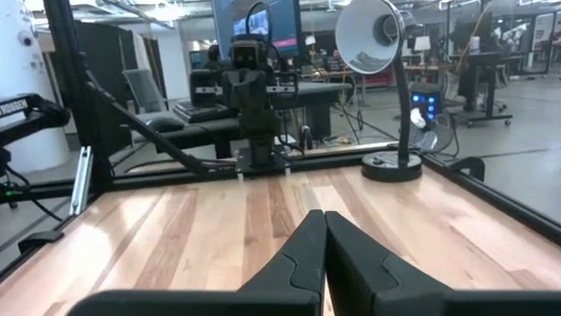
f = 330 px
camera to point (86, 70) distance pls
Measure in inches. ~27.0 inches
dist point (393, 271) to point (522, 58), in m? ~6.087 metres
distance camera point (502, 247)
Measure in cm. ~41.3 centimetres
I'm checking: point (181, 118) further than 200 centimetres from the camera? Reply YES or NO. NO
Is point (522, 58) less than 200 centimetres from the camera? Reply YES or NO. NO
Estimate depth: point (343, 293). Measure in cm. ~8.0 centimetres
